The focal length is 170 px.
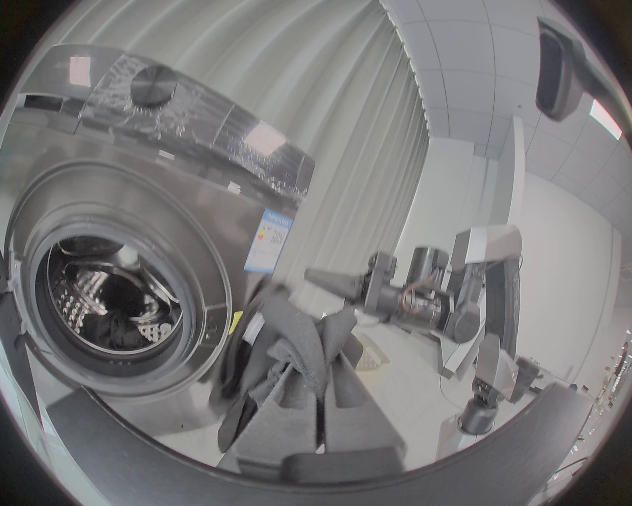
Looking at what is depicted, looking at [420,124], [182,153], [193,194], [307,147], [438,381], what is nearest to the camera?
[182,153]

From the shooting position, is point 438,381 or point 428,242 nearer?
point 438,381

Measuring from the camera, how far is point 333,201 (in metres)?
1.021

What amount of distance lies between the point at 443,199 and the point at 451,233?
489mm

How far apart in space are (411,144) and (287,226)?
2.053 metres

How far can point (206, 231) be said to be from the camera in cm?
22.3

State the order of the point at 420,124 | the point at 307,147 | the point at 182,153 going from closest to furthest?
1. the point at 182,153
2. the point at 307,147
3. the point at 420,124

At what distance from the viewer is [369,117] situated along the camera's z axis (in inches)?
37.36

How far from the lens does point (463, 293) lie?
193 mm

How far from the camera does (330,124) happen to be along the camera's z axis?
82.2 centimetres

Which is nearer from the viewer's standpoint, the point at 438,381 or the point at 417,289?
the point at 417,289

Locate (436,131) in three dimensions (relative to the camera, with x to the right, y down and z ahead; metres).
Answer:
(1.864, -1.855, 1.932)

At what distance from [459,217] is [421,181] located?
75.4 centimetres

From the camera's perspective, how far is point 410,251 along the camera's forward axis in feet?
7.198

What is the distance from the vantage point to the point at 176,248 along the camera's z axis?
206 mm

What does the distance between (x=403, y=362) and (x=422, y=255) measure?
1539mm

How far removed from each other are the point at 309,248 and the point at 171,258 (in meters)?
0.850

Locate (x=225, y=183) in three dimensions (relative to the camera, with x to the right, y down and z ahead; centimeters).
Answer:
(-12.8, -9.7, 21.6)

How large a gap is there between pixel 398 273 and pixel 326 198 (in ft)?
5.888

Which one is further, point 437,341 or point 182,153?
point 437,341

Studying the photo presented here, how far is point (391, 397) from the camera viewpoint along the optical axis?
2.587 feet

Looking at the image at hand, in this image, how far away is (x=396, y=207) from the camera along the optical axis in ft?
5.834

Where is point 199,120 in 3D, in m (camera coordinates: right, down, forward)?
(-0.146, -0.167, 0.156)
